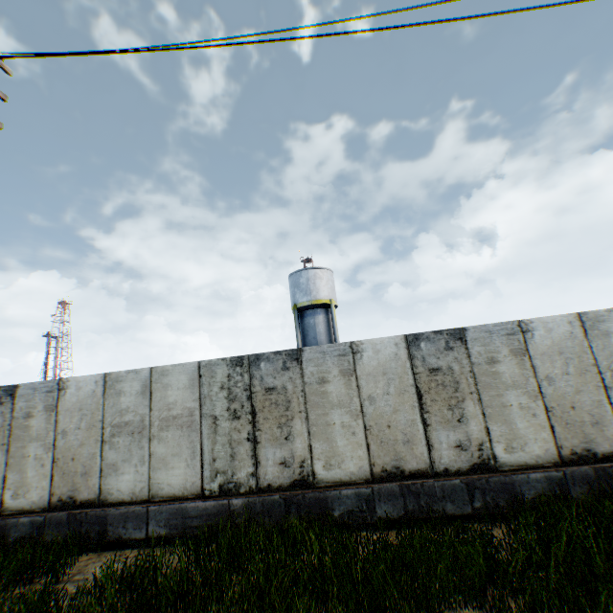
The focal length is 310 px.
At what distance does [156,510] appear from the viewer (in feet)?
21.9

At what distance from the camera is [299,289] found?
26109mm

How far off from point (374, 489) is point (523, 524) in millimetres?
2513

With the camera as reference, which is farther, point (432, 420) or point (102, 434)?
point (102, 434)

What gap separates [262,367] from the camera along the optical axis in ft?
23.6

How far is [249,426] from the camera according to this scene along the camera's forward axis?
689 centimetres

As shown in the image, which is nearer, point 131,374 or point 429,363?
point 429,363

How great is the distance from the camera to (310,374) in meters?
7.01

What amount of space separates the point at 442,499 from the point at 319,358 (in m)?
3.70

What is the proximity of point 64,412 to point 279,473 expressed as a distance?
5494mm

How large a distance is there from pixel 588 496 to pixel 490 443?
1.61m

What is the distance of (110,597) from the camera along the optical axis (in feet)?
13.1

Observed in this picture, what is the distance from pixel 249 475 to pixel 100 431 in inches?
149

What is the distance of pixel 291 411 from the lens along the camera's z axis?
6.87 metres

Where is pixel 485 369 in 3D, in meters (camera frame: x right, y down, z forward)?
(3.85, 1.35, 6.60)

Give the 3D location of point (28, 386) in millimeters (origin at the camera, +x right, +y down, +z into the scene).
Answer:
(-7053, 2027, 7770)

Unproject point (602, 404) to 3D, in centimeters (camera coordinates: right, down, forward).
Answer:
(598, 198, 618)

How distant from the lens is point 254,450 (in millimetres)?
6762

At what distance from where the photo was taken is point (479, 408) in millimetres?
6434

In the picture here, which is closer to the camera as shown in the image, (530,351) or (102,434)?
(530,351)

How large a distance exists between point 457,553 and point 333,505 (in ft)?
8.13
